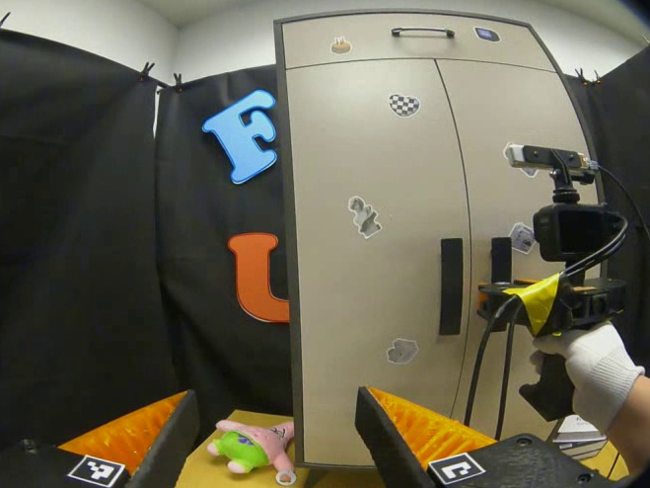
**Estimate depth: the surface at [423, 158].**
Around 0.442 meters.

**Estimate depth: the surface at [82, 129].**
Around 0.698 meters.

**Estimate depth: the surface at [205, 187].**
Around 1.029 meters.

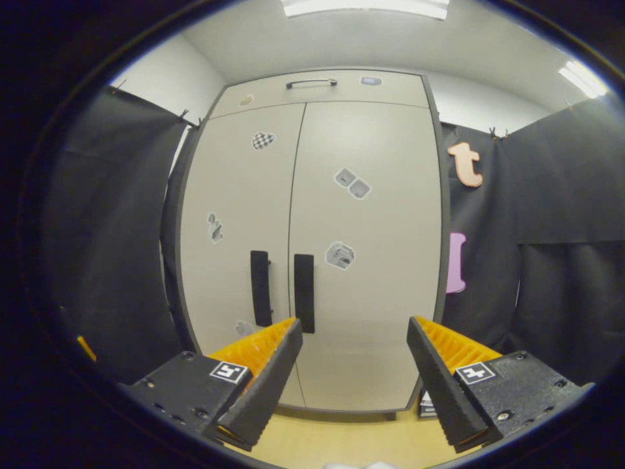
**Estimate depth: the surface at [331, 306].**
Around 0.335 meters.

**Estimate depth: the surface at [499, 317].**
Around 0.692 meters.

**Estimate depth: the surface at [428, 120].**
Around 0.315 meters.

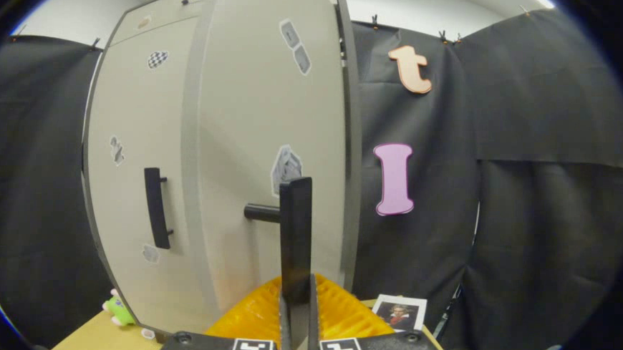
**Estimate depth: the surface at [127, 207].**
Around 0.321 meters.

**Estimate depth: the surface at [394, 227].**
Around 0.912 meters.

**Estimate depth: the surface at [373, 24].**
Around 0.887 meters.

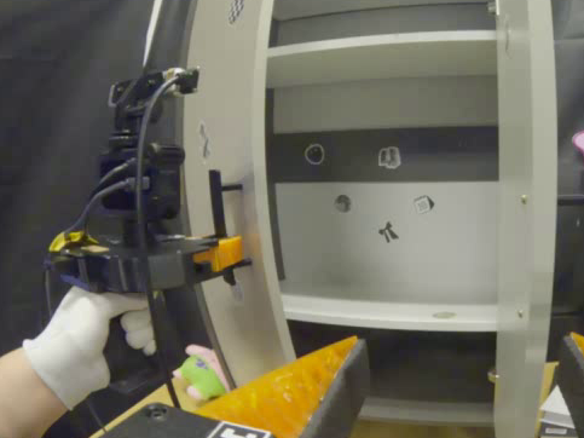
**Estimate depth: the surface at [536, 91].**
Around 0.181 meters.

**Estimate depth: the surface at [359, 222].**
Around 0.909 meters.

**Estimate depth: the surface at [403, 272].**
Around 0.883 meters.

